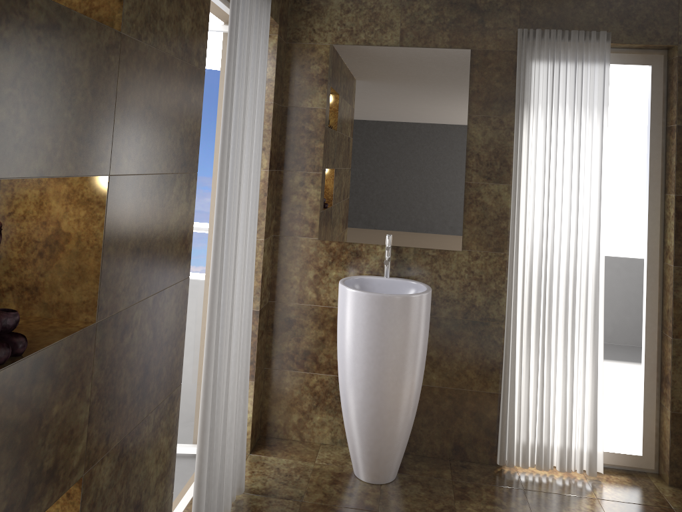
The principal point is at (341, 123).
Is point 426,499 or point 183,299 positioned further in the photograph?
point 426,499

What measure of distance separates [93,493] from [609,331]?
200 inches

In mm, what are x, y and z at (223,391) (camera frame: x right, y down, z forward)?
(-457, 1041, 2236)

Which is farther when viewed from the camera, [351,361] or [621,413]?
[621,413]

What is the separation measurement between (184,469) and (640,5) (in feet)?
10.7

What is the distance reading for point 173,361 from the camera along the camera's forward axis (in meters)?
1.88

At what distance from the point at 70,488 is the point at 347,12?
8.07 ft

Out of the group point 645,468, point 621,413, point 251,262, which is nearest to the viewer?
point 251,262

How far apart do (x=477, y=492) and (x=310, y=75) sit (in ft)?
7.23

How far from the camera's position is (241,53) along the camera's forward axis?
7.46ft

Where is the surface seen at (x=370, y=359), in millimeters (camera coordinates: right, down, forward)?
(135, 1076, 2631)

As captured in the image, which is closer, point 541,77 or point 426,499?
point 426,499

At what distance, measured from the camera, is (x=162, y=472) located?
6.01 feet

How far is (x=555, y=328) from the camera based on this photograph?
9.59 ft

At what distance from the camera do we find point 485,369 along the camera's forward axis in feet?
9.77

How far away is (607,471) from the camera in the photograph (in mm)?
2947

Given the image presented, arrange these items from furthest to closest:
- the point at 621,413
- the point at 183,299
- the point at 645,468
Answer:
the point at 621,413, the point at 645,468, the point at 183,299

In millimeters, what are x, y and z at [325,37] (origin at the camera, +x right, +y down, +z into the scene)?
(-87, -483, 3215)

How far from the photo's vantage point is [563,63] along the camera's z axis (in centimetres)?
302

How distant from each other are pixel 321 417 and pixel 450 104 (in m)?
1.81

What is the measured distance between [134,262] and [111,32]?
63cm

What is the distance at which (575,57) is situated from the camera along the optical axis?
3.01 metres

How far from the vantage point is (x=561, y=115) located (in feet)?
9.86
